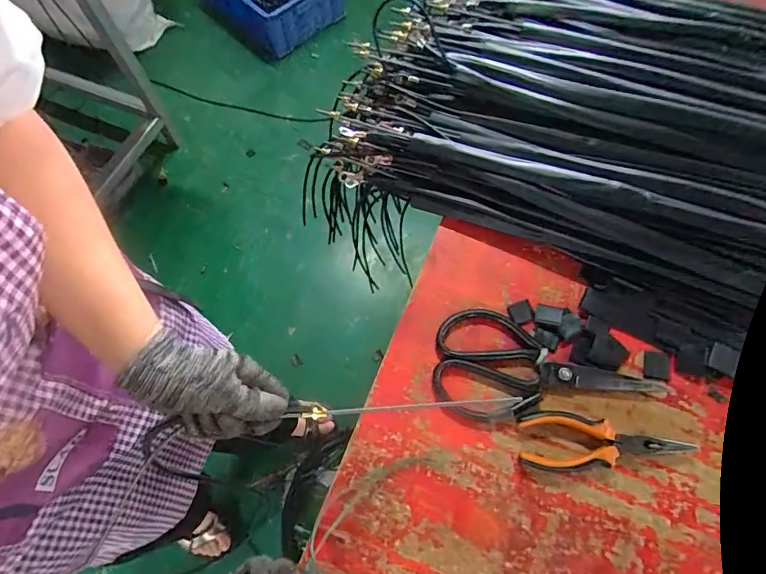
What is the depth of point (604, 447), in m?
0.413
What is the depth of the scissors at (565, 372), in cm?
45.9
